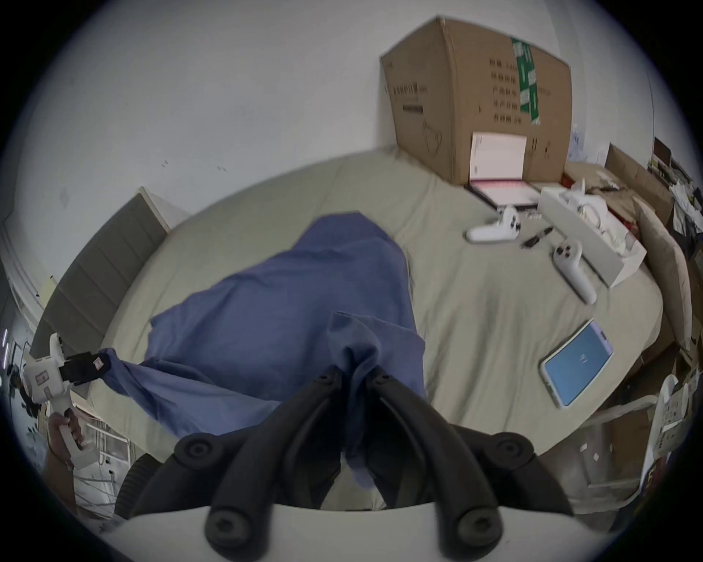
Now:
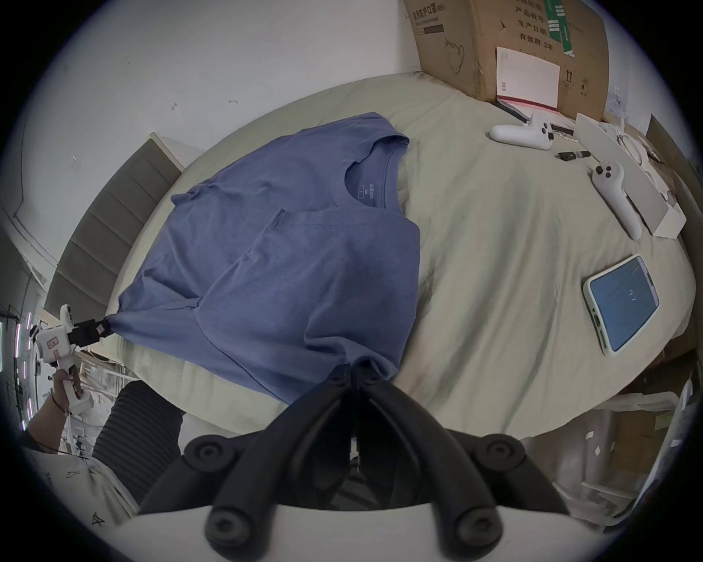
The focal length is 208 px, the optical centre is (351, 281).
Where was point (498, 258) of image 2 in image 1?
[474, 365]
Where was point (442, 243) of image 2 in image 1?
[434, 359]
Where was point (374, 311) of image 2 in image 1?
hidden
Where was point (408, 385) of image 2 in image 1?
hidden
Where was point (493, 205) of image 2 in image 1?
[471, 319]
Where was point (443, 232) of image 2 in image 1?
[435, 349]
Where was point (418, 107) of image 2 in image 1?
[402, 203]
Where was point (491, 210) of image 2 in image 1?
[469, 324]
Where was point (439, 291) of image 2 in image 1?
[434, 396]
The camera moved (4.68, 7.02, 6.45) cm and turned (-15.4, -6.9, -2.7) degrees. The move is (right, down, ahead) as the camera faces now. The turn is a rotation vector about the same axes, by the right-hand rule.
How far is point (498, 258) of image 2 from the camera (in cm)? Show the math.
In image 1: (474, 365)
Lens distortion: too large to triangulate
Depth ≈ 14.5 cm
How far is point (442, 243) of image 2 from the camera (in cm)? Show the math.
In image 1: (434, 359)
Lens distortion: too large to triangulate
Depth ≈ 16.7 cm
